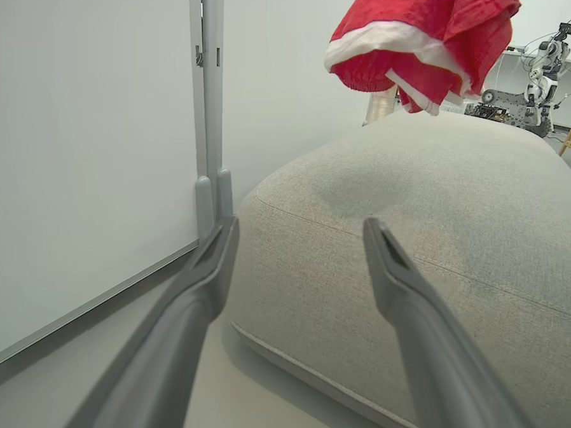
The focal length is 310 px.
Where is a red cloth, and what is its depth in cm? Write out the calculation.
Pixel: (419, 39)
Edges: (327, 52), (501, 52)
Span in pixels = 501 − 327 = 174 px
Physical span ≈ 16.1 cm
Depth = focal length × physical span ÷ span in pixels = 310 × 16.1 ÷ 174 = 28.7 cm
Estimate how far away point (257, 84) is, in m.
0.753
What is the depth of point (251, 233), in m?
0.428
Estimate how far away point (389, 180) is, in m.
0.448
